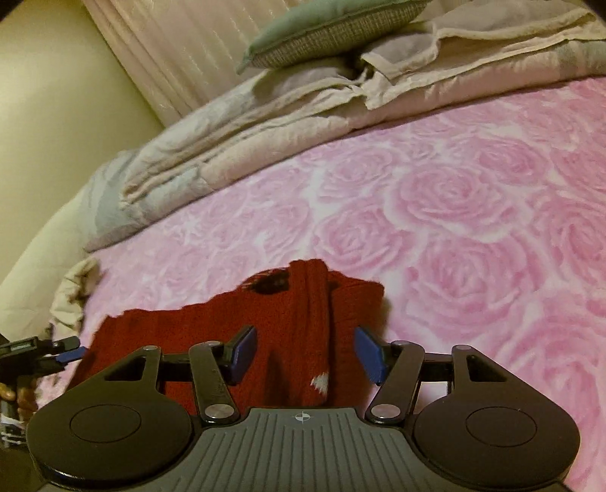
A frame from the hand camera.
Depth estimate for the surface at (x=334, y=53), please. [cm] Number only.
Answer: 48.3
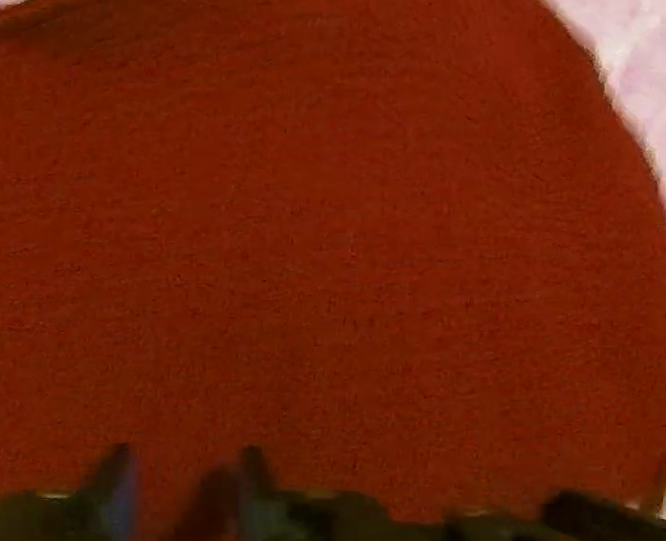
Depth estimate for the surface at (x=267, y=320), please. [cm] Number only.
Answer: 19.8
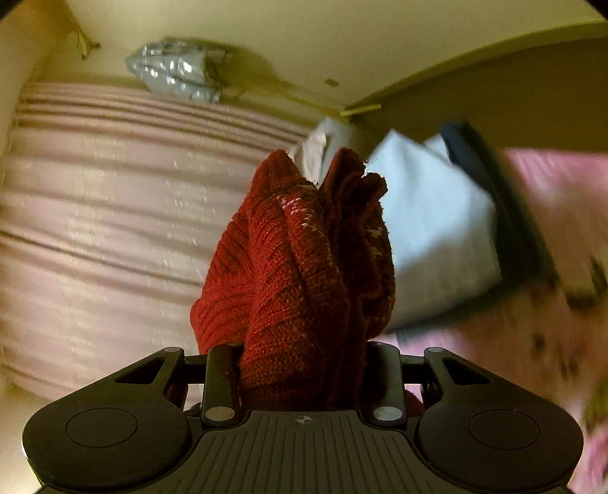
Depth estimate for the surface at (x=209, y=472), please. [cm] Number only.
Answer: 3.8
